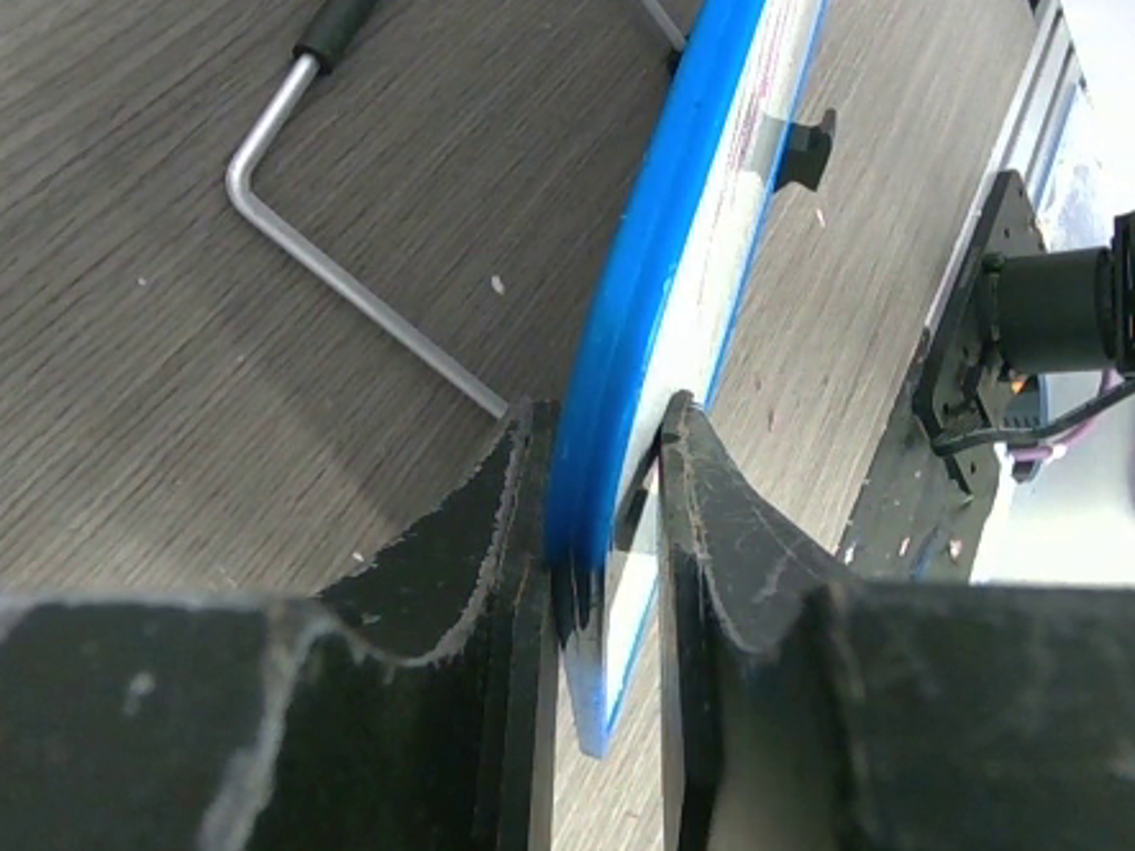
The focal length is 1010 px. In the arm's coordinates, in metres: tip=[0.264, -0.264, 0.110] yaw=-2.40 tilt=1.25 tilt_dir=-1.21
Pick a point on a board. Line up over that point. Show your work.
Board: pixel (664, 306)
Going straight down, the gripper lands at: (261, 448)
Offset right in the picture: about -0.030 m (measured parallel to the ground, though from here the point appears right of the landing spot)
Offset up in the picture: about 0.009 m
Picture right, in the arm's axes = (cos(yaw), sin(yaw)) = (cos(-2.40), sin(-2.40)) = (-0.737, -0.675)
Picture up, in the arm's axes = (-sin(yaw), cos(yaw)) = (0.675, -0.737)
Move = offset right * picture right + offset up * picture up = -0.030 * (-0.737, -0.675) + 0.009 * (0.675, -0.737) = (0.028, 0.014) m
Goal = tip + move = (0.264, -0.264) + (0.028, 0.014) = (0.292, -0.250) m
Length of the move = sqrt(0.028^2 + 0.014^2) = 0.031 m
Lined up already (within 0.02 m)? 0.031 >= 0.02, so no
